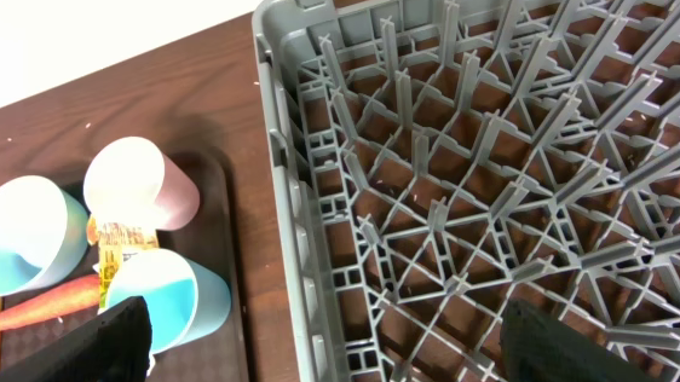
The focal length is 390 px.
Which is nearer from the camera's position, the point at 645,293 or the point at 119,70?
the point at 645,293

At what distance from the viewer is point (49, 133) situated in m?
0.47

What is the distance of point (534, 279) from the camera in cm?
31.2

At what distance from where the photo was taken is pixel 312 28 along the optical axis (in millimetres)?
374

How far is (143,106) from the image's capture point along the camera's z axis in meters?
0.46

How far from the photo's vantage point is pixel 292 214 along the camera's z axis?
0.28m

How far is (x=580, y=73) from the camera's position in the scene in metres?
0.34

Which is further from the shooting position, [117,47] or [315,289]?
[117,47]

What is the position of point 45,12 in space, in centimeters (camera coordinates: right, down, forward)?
(-31.0, -18.8, 40.0)

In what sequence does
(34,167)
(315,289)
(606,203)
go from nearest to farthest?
(315,289), (606,203), (34,167)

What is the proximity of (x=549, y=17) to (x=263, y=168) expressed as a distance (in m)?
0.31

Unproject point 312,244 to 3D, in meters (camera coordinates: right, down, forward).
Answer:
(-0.022, 0.042, 0.310)

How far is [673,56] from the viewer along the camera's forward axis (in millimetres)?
342

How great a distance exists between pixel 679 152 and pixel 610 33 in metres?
0.10

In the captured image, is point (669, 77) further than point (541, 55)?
Yes

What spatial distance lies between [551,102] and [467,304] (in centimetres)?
18.9

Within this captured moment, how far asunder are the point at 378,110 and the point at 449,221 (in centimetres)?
12.7

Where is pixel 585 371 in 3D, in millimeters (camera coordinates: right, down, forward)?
(40, 29, 64)

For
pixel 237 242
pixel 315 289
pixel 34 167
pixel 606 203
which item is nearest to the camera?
pixel 315 289

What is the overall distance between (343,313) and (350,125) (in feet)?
0.54

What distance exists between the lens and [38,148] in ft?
1.54

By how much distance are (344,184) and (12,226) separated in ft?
1.21

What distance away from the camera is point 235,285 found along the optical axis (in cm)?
36.2
